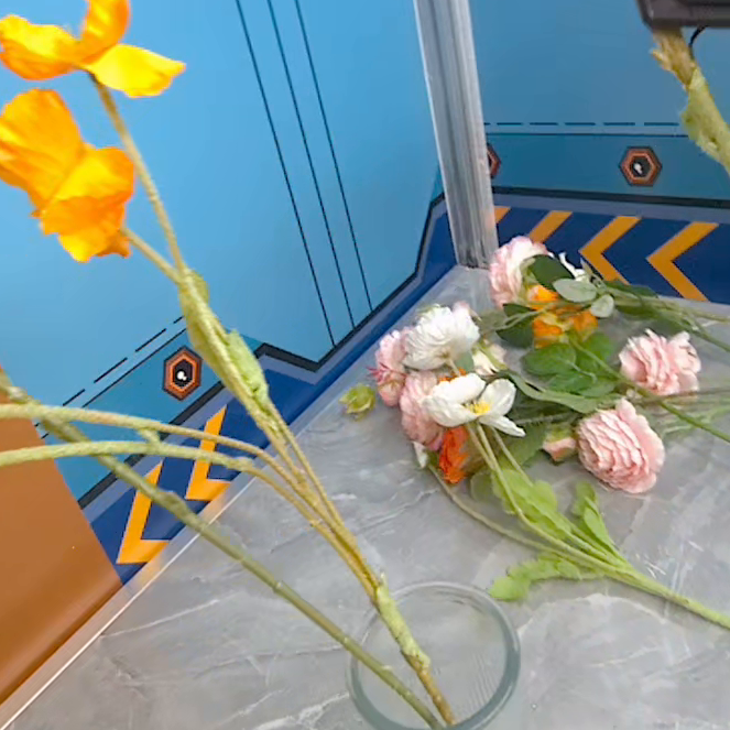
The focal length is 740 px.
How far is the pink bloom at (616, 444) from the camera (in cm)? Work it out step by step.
True size ≈ 6.9 cm
Opposite edges: (592, 415), (651, 487)
Size in pixels = √((651 - 592)² + (487 - 415)²) = 93 px
Distance from the camera = focal length × true size / size in pixels = 740 × 6.9 / 93 = 54.9 cm
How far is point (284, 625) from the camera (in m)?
0.568
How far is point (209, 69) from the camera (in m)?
0.647
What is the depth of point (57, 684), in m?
0.572
